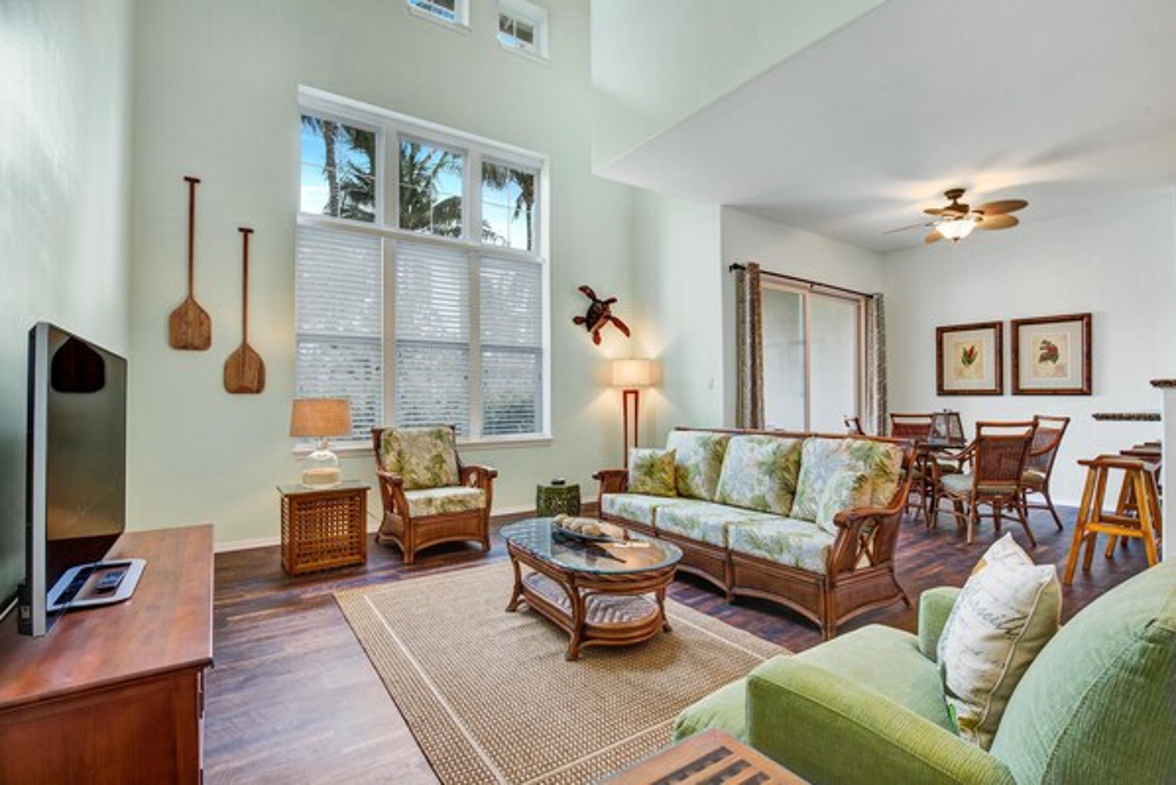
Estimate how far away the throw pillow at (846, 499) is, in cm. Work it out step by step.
Opposite edges: (814, 521), (868, 476)
Physical span ≈ 36.4 cm
Span in the image = sqrt((868 - 814)^2 + (521 - 476)^2) = 70 px
Focal length ≈ 560 px
Depth = focal length * physical span / span in the image = 560 * 36.4 / 70 = 291.2 cm
